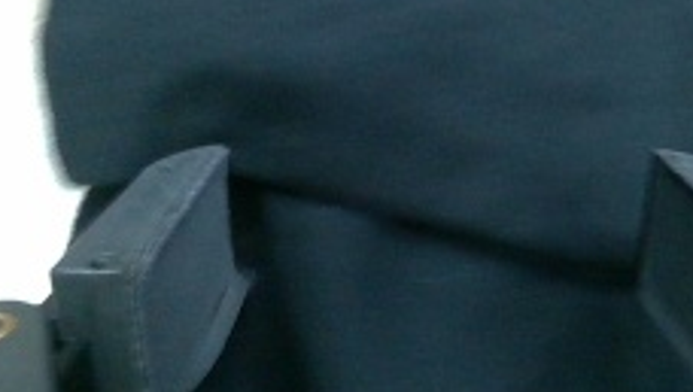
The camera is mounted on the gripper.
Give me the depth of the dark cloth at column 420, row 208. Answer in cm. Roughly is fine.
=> 10
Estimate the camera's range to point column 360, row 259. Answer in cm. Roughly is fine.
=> 10
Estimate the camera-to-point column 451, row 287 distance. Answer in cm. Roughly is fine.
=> 10
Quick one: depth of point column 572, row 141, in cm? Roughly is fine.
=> 11
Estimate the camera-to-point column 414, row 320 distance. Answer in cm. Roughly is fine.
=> 10
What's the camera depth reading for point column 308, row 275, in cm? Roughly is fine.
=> 10
